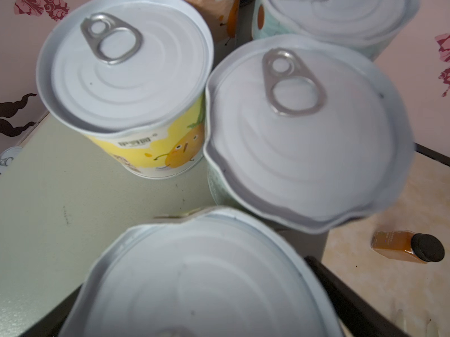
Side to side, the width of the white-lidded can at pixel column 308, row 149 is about seven centimetres.
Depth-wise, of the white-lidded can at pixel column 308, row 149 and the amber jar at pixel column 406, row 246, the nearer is the white-lidded can.
